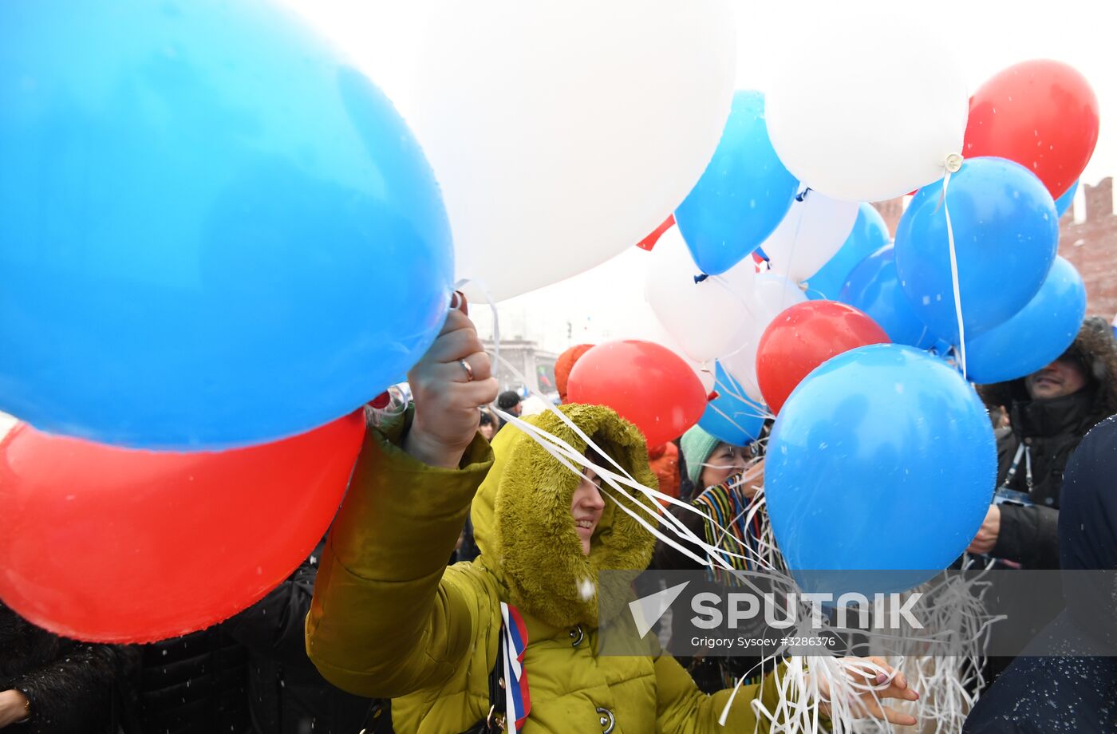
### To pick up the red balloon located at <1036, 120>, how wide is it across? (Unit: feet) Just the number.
0.8

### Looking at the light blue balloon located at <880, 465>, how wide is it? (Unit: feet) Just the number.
1.0

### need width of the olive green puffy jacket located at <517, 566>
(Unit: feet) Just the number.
2.1

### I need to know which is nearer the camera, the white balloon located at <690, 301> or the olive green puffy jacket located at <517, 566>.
olive green puffy jacket

